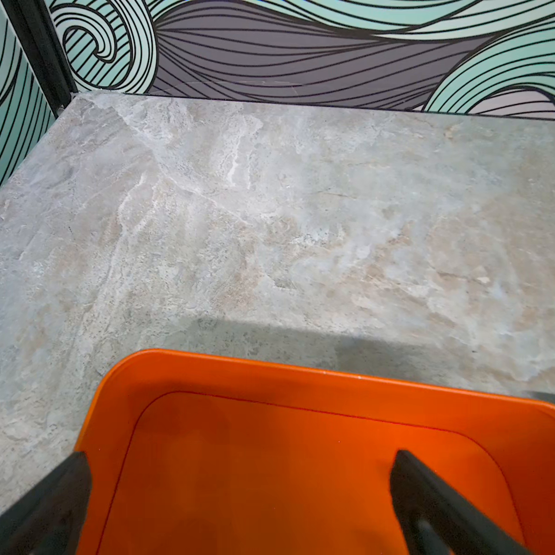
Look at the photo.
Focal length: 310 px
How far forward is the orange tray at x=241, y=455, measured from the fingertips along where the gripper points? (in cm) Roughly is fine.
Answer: 4 cm
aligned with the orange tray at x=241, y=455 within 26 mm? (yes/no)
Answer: No
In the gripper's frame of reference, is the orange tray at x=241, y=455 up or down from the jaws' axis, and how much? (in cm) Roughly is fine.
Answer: Down by 5 cm
